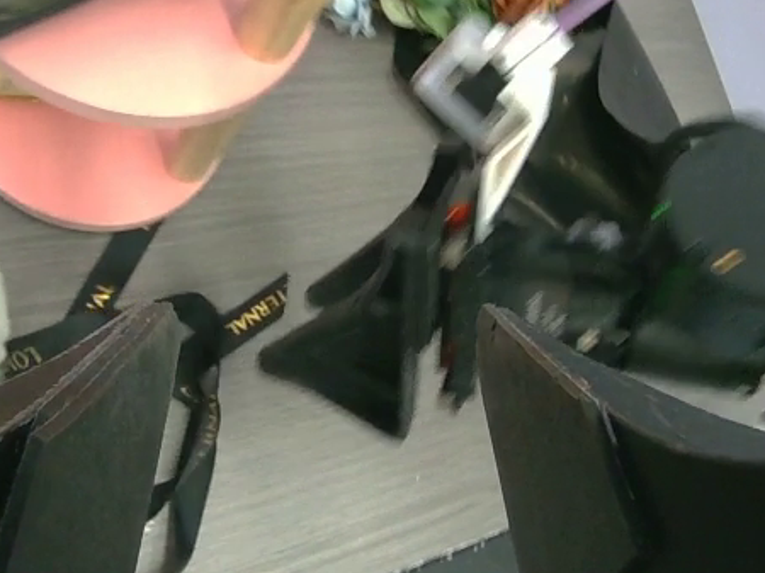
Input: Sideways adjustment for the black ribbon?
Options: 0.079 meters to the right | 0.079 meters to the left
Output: 0.079 meters to the left
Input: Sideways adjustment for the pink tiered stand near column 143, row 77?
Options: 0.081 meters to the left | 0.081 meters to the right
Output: 0.081 meters to the left
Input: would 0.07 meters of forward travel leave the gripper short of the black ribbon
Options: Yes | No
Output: Yes
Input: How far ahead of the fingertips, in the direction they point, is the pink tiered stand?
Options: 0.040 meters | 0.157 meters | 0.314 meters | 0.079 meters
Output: 0.157 meters
